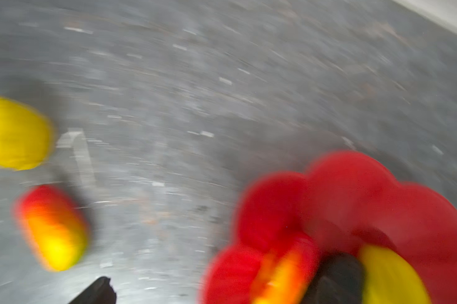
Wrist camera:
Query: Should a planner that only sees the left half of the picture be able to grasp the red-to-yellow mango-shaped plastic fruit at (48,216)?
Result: yes
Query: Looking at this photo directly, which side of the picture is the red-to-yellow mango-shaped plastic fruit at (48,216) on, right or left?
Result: left
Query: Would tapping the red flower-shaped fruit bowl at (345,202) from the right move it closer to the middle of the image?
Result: yes
